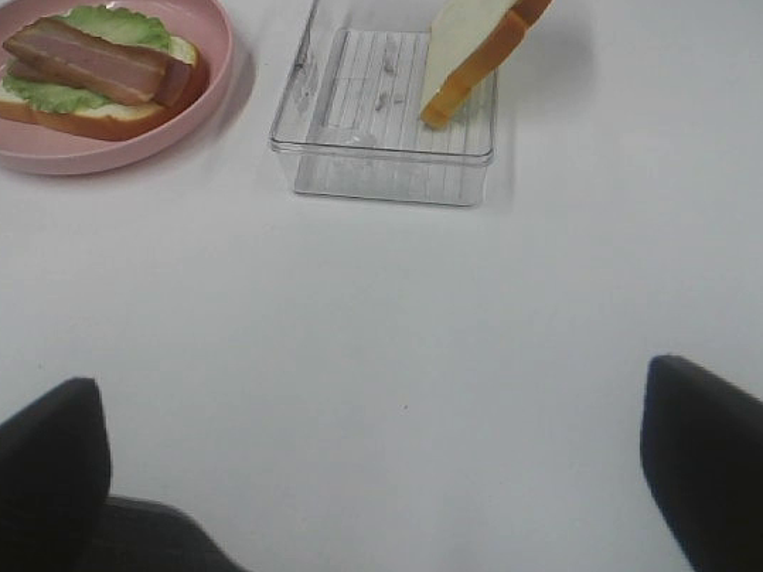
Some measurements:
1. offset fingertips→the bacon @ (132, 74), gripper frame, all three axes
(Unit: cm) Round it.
left 15, up 0 and forward 38
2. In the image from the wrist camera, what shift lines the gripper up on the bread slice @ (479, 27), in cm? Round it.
right 8 and up 3
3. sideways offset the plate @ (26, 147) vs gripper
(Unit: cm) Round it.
left 22
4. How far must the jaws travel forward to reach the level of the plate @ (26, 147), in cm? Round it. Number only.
37
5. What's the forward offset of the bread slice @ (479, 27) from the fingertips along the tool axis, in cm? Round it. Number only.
35
